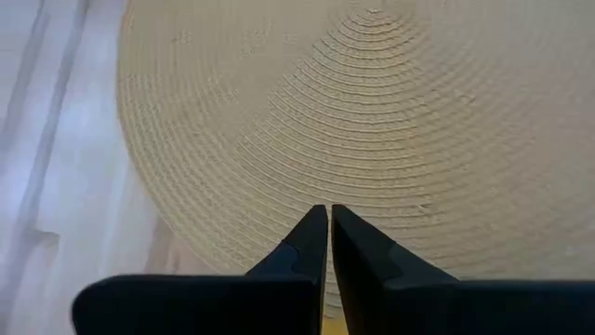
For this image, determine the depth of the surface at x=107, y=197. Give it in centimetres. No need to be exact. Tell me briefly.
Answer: It's roughly 20 cm from the lens.
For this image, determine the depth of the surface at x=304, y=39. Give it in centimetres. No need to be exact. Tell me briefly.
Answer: It's roughly 19 cm from the lens.
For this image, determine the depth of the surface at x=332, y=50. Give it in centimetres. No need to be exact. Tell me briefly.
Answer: It's roughly 18 cm from the lens.
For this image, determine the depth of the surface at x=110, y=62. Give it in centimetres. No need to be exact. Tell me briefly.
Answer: It's roughly 23 cm from the lens.
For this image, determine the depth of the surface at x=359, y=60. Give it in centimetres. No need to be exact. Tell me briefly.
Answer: It's roughly 18 cm from the lens.
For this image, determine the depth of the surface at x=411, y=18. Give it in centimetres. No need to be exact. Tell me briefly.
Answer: It's roughly 17 cm from the lens.
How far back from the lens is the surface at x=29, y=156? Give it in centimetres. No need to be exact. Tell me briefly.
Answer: The surface at x=29, y=156 sits about 23 cm away.
